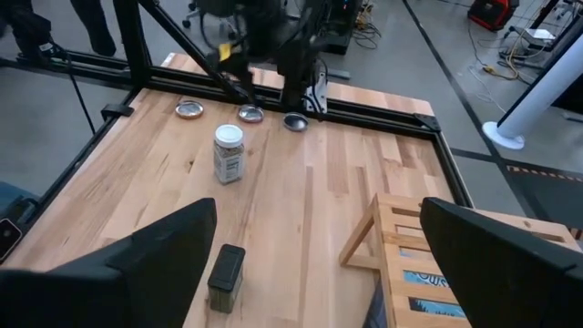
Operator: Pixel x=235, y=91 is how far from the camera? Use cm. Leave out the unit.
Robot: 69.6
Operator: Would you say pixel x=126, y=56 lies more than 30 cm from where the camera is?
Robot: Yes
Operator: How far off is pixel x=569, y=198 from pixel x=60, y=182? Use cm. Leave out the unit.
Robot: 242.9
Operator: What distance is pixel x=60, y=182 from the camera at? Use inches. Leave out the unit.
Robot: 19.4
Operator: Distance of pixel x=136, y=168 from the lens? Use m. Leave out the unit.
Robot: 0.540
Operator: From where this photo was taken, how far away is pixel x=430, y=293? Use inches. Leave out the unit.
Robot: 11.2
